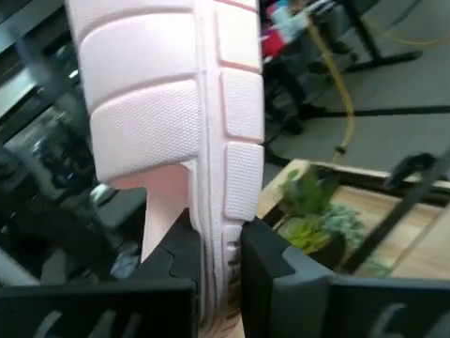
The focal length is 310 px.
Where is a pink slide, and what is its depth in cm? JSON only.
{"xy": [171, 62], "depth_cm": 8.5}
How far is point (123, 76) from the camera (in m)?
0.09
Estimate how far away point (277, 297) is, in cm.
6.2
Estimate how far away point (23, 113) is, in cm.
303.6
